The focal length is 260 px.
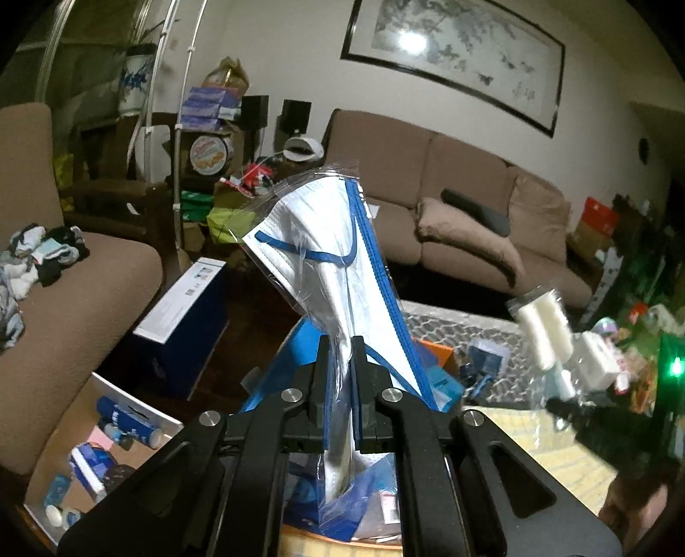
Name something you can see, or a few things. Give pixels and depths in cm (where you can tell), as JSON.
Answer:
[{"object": "brown sofa", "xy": [463, 172], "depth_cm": 142.3}, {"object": "orange container", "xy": [437, 349], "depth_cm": 37.6}, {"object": "blue box", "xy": [184, 317], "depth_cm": 60.9}, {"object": "open cardboard box", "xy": [99, 446]}, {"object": "yellow checked cloth", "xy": [531, 433]}]

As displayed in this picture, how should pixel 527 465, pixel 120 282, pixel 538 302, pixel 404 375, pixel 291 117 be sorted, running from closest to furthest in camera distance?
pixel 527 465 < pixel 404 375 < pixel 538 302 < pixel 120 282 < pixel 291 117

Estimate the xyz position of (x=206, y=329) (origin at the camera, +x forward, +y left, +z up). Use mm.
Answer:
(768, 432, -170)

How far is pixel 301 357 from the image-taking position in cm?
27.7

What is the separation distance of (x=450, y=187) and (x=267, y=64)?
1.481 metres

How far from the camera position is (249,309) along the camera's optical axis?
1.087m

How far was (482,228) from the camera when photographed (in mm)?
1023

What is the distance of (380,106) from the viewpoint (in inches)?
57.23

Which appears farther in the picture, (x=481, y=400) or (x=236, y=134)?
(x=236, y=134)

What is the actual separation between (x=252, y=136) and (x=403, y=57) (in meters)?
1.144

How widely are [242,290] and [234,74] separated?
1.378 meters

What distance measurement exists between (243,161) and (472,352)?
64.17 inches

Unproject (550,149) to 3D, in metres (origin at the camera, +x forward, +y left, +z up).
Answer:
(1.408, -1.659, 1.000)

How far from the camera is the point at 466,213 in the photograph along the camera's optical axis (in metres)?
1.114

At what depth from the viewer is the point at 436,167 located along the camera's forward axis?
142.8cm

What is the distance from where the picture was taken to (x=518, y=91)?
4.095ft

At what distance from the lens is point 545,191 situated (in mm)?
1354

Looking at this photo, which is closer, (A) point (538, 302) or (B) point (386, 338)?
(B) point (386, 338)
